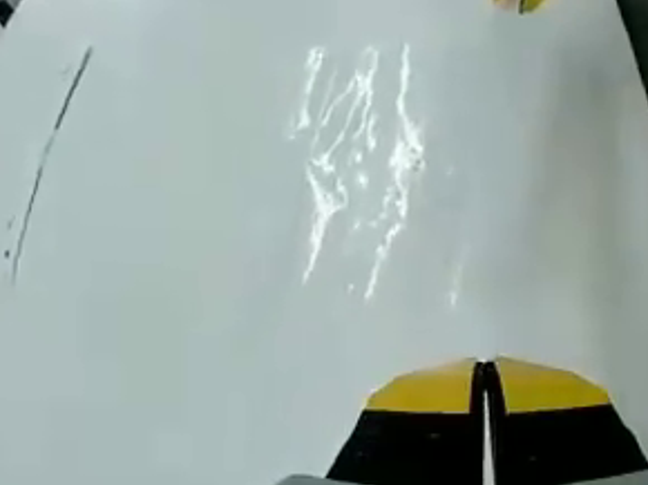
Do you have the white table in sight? Yes
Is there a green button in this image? No
